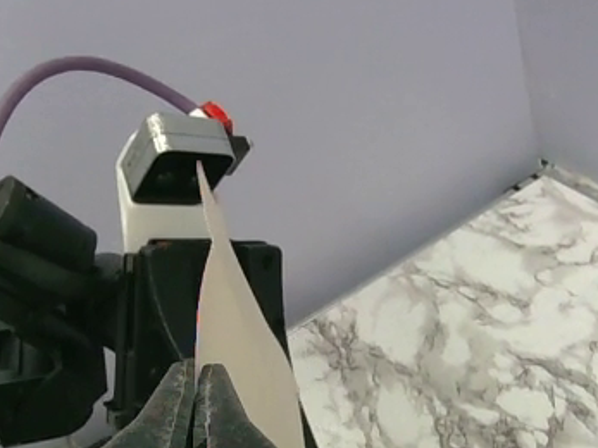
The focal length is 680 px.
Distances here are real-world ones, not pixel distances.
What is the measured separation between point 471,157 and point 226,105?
1.184 feet

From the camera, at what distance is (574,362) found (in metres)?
0.695

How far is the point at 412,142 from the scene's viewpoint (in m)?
0.880

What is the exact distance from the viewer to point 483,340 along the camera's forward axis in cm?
75.4

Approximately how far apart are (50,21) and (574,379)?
24.04 inches

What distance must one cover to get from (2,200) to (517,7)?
70.7 cm

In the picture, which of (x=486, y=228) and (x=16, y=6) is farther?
(x=486, y=228)

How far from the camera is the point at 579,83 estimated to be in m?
0.836

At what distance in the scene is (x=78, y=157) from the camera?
27.50 inches

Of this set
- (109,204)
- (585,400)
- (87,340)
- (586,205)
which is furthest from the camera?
(586,205)

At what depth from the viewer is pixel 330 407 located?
29.60 inches

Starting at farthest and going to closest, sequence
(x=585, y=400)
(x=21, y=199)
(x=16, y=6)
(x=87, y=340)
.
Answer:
(x=585, y=400) → (x=16, y=6) → (x=87, y=340) → (x=21, y=199)

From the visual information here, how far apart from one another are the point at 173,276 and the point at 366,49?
1.812 ft

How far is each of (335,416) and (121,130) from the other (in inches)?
15.20

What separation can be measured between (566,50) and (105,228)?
565mm

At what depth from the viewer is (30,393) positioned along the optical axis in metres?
0.388

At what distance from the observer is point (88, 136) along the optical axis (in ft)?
2.282

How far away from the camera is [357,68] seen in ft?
2.626

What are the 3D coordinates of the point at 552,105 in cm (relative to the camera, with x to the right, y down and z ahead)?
(31.7, -14.6, 90.3)

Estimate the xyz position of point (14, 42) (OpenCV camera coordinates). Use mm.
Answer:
(-265, -170, 622)

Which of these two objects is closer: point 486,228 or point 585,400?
point 585,400

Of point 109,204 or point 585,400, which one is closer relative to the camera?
point 585,400

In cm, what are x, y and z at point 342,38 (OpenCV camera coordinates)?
(4.5, -20.3, 77.8)
